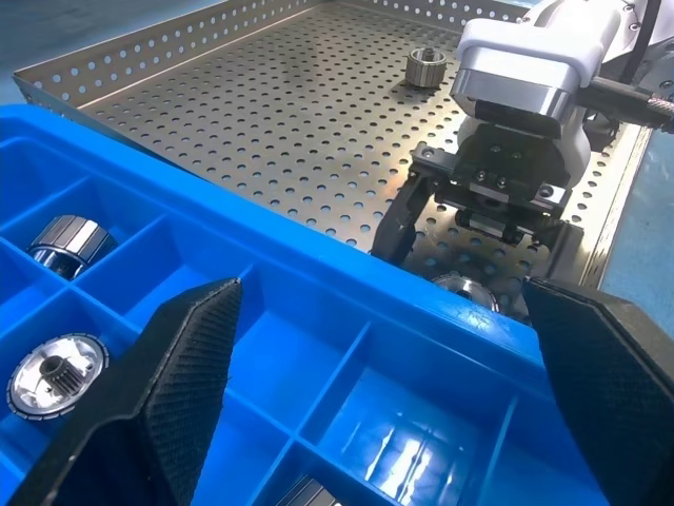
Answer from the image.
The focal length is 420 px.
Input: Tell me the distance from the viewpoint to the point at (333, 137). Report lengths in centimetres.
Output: Roughly 32.7 centimetres
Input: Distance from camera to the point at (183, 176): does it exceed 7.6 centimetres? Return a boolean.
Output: True
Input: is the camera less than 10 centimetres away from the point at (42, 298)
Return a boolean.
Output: False
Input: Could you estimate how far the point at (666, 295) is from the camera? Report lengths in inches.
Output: Roughly 8.4 inches
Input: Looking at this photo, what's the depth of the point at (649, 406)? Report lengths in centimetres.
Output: Roughly 6.1 centimetres
